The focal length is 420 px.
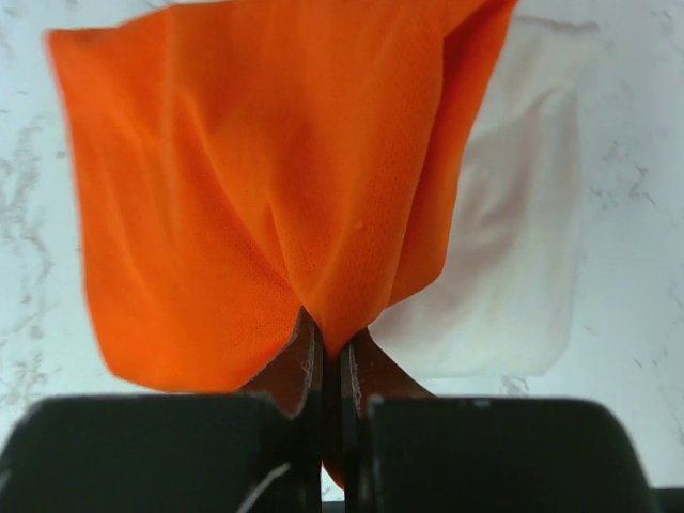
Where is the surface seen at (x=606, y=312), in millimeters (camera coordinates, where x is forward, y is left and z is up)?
(320, -206, -43)

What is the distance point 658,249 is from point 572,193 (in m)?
0.147

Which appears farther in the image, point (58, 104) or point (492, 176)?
point (58, 104)

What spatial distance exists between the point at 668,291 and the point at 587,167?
0.114m

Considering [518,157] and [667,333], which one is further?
[667,333]

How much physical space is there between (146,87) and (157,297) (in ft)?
0.350

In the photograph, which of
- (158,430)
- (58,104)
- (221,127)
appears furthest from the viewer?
(58,104)

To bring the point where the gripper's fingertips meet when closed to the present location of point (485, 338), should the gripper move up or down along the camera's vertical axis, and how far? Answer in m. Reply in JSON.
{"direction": "down", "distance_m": 0.024}

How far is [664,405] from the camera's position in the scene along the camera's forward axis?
324mm

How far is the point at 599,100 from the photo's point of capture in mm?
304

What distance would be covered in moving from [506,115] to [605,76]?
151 millimetres

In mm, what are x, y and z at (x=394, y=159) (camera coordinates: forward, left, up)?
(122, -16, 28)

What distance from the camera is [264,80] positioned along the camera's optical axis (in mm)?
185

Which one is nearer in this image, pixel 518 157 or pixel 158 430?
pixel 158 430

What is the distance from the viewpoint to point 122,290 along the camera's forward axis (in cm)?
23.2

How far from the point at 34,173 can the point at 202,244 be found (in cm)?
24.8

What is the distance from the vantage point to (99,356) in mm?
360

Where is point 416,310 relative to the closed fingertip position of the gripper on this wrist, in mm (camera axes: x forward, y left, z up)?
(77, -43, -8)

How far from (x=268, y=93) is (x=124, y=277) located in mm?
129

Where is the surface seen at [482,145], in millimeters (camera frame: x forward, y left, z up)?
(214, -73, 57)

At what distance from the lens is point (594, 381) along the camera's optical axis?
32.6cm

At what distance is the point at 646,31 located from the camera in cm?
29.7

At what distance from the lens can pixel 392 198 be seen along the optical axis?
121 millimetres

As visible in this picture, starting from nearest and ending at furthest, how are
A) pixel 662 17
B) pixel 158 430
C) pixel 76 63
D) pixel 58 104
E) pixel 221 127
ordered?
pixel 158 430, pixel 221 127, pixel 76 63, pixel 662 17, pixel 58 104

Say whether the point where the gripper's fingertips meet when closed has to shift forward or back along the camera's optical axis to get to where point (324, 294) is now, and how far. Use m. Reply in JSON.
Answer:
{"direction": "back", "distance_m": 0.030}

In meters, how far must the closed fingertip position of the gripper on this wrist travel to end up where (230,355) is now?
0.081

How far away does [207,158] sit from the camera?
193 millimetres
